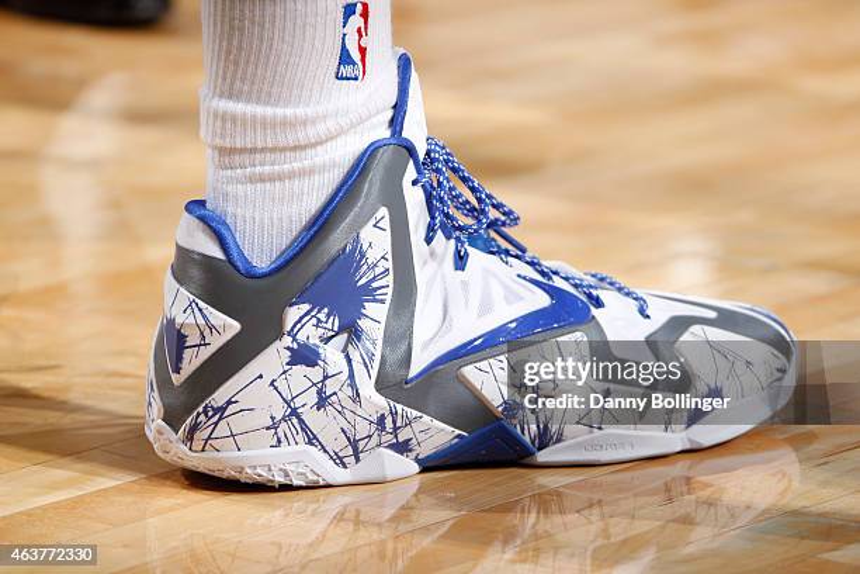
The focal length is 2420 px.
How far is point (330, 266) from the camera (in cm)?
117.6
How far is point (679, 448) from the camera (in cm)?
124.2
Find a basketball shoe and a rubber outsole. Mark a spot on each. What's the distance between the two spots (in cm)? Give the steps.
Basketball shoe: at (433, 341), depth ≈ 120.8 cm
Rubber outsole: at (405, 467), depth ≈ 120.9 cm
Offset across the image ≈ 6.5 cm
Depth offset = 120.9 - 120.8 = 0.1 cm
Distance = √(offset across the image² + depth offset²) = √(6.5² + 0.1²) = 6.5 cm
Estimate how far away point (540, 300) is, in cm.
123.9
